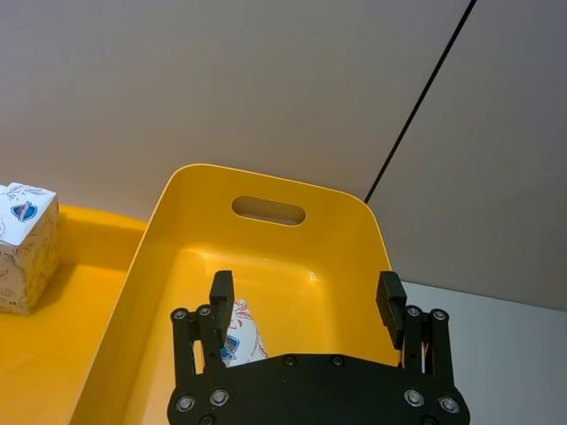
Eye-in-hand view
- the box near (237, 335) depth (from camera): 237 mm
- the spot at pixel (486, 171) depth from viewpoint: 338 mm
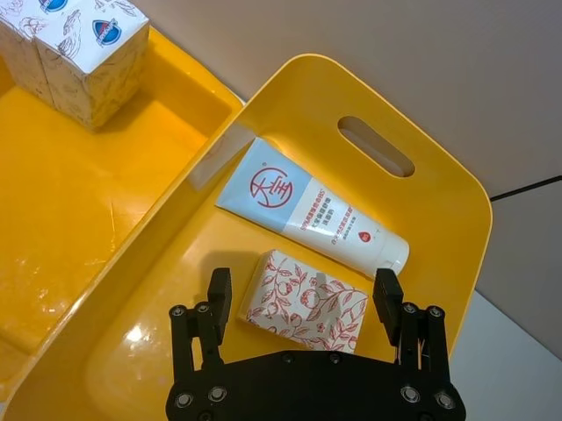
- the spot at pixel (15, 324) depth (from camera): 250 mm
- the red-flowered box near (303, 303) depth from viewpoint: 284 mm
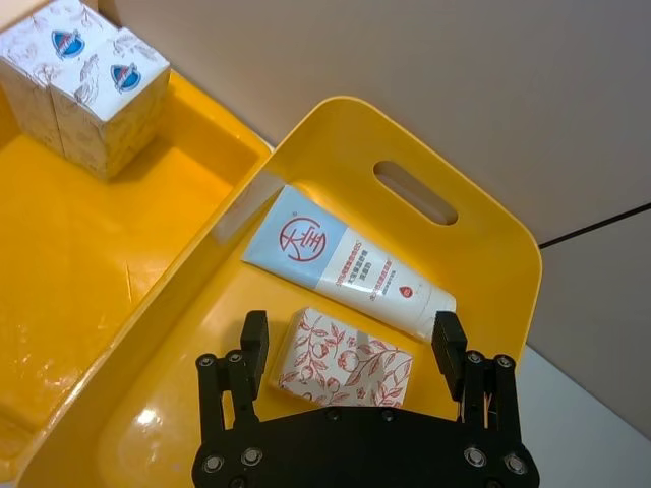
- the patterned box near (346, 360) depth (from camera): 300 mm
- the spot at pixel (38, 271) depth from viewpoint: 278 mm
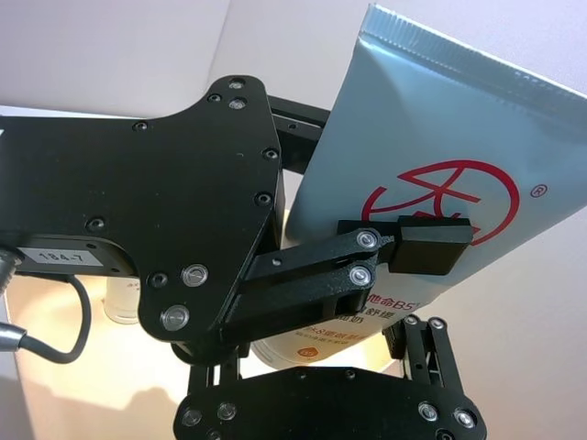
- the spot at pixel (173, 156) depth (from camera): 84 mm
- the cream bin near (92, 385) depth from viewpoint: 317 mm
